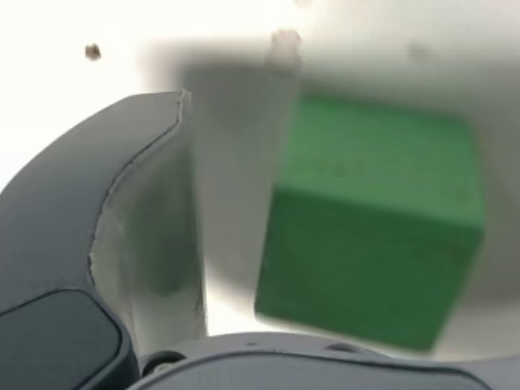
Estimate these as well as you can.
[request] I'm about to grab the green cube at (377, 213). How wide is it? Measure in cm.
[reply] roughly 3.9 centimetres
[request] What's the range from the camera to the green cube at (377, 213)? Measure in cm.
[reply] roughly 11.2 centimetres
